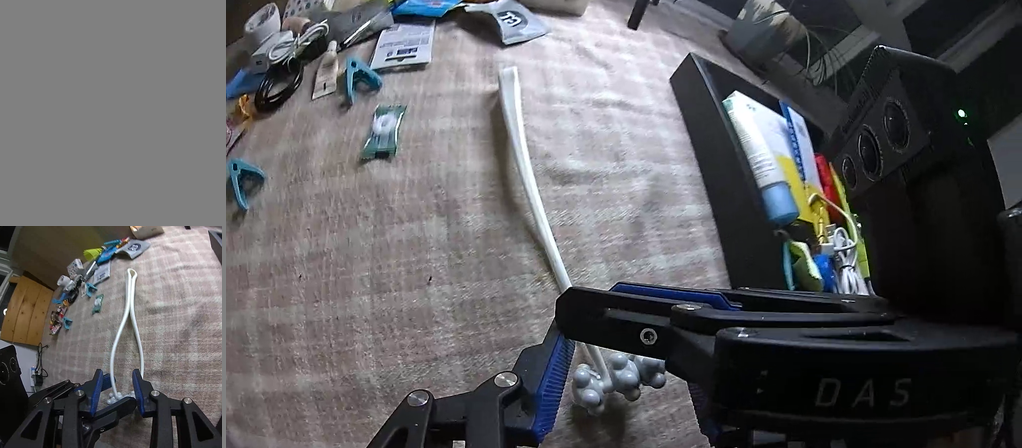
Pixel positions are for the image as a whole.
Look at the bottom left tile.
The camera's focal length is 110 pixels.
### please estimate depth for point (201, 310)
Reply in plain English.
In this image, the depth of point (201, 310) is roughly 4.1 inches.

### What's the camera's distance to the long white two-armed massager at (127, 304)? Reply in plain English.
The long white two-armed massager at (127, 304) sits 6.6 inches from the camera.

### For this image, determine the depth of point (54, 325). Reply in plain English.
In camera coordinates, point (54, 325) has a depth of 14.7 inches.

### How far away does point (142, 419) sit from the point where this was shot? Reply in plain English.
From the lens, point (142, 419) is about 4.8 inches away.

### please estimate depth for point (55, 266)
Reply in plain English.
The range from the camera to point (55, 266) is 15.5 inches.

### point (65, 329) further than 20 inches from cam
Nope

